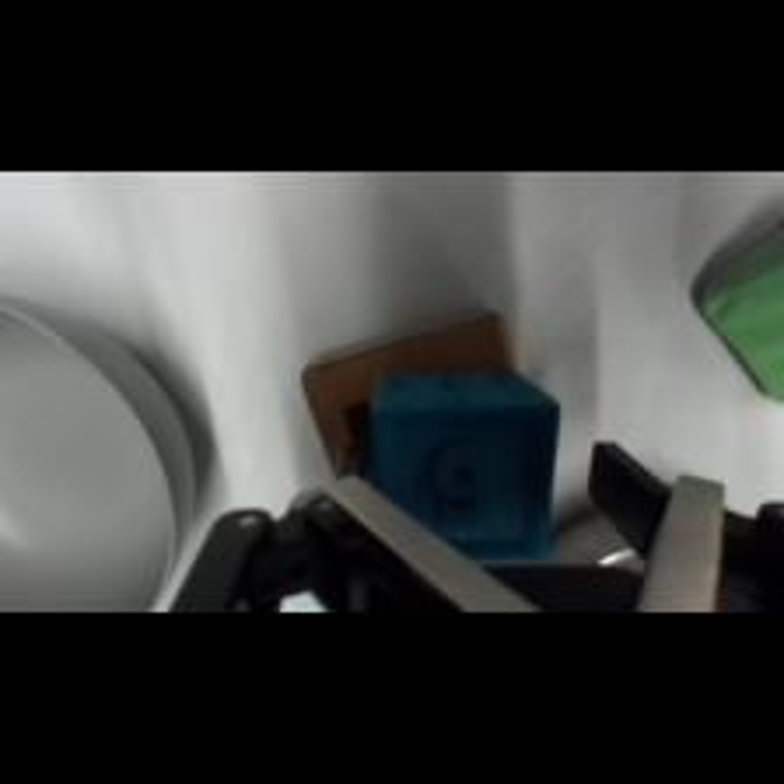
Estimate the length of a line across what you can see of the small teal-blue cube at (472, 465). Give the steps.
Actual size ≈ 5.8 cm
Opposite edges: (372, 465), (551, 465)
Apparent size = 551 − 372 = 179 px
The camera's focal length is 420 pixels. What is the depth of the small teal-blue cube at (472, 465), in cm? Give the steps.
Depth = focal length × actual size ÷ apparent size = 420 × 5.8 ÷ 179 = 13.6 cm
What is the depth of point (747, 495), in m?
0.23
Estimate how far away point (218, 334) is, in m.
0.21
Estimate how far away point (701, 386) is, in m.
0.21
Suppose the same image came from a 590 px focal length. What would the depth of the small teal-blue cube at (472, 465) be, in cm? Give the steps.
Depth = focal length × actual size ÷ apparent size = 590 × 5.8 ÷ 179 = 19.1 cm
